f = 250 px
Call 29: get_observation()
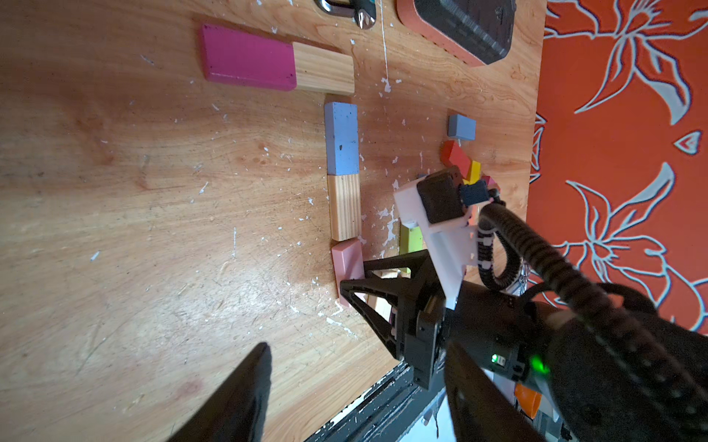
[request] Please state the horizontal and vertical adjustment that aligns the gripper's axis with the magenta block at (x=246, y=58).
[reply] left 7.4 cm / up 10.0 cm
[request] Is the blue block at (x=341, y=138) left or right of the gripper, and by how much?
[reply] left 1.5 cm
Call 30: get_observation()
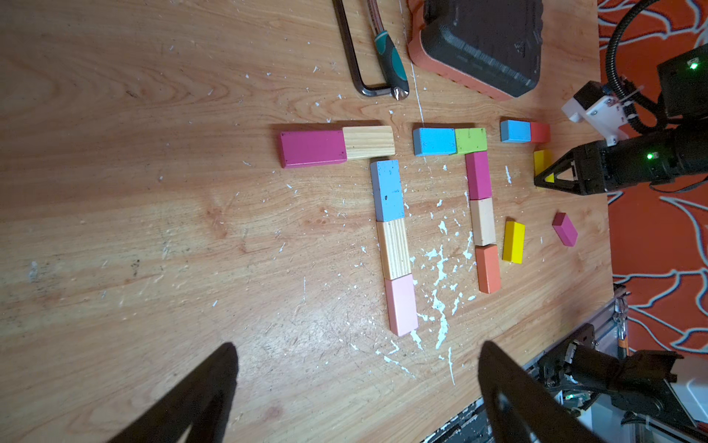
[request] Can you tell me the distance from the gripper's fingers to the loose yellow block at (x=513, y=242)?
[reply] 36.3 cm
